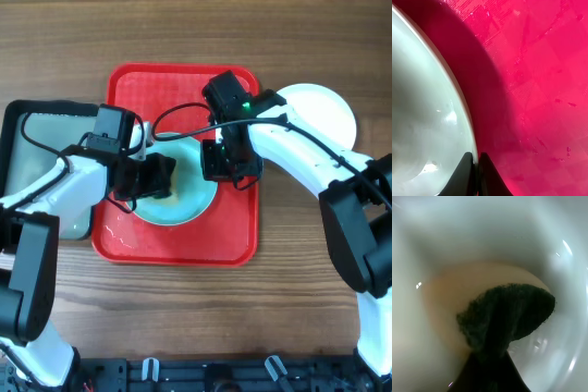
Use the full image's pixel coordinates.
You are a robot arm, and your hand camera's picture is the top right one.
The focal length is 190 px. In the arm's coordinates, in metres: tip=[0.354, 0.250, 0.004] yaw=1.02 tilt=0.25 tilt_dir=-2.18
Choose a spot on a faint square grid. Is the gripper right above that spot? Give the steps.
Faint square grid: pixel (568, 76)
Where the gripper would land: (479, 147)
Gap right in the image: about 0.037 m
Gap up in the image: about 0.045 m
Image right, in the arm's axes = (cos(yaw), sin(yaw)) = (cos(1.02), sin(1.02)) = (0.523, 0.852)
Image up, in the arm's axes = (-sin(yaw), cos(yaw)) = (-0.852, 0.523)
Move = gap right * image right + gap up * image up = 0.037 * (0.523, 0.852) + 0.045 * (-0.852, 0.523) = (-0.019, 0.055) m
Target = tip + move = (0.354, 0.250) + (-0.019, 0.055) = (0.335, 0.305) m
Distance to move = sqrt((-0.019)^2 + 0.055^2) = 0.058 m
Lined up (within 0.02 m)? 0.058 >= 0.02, so no
